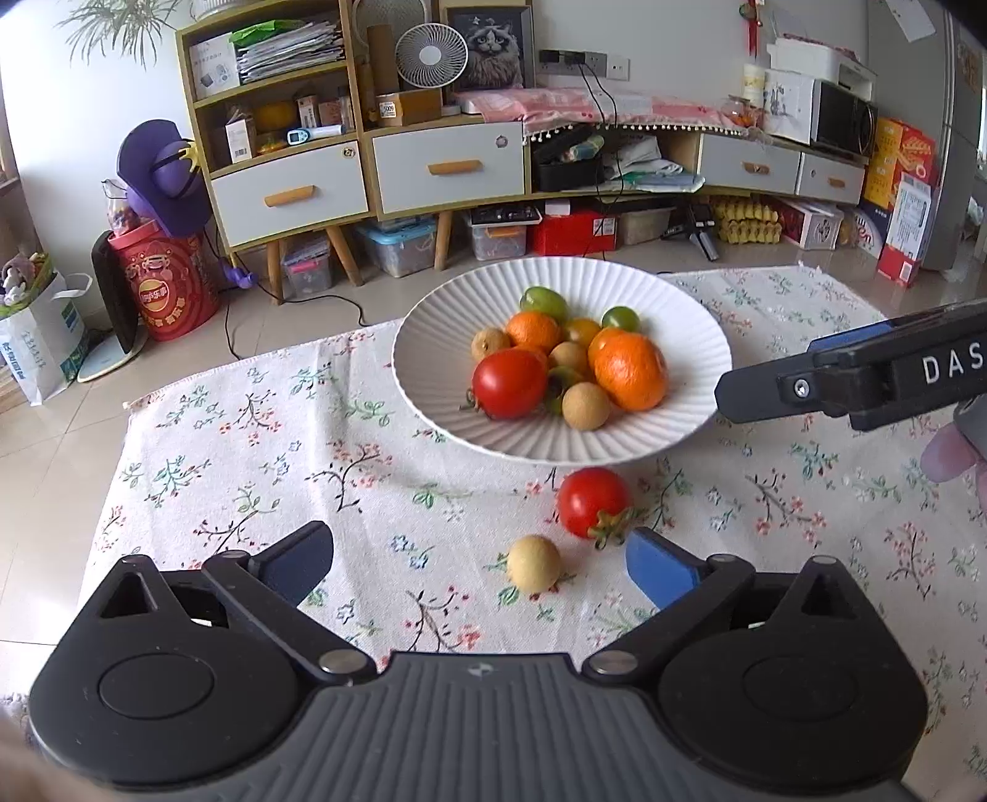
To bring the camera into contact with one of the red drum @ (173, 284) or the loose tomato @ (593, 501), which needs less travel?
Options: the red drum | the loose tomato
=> the loose tomato
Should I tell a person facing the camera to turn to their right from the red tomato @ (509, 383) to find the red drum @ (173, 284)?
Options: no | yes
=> yes
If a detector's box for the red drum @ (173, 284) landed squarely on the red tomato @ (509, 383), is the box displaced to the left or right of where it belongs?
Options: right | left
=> right
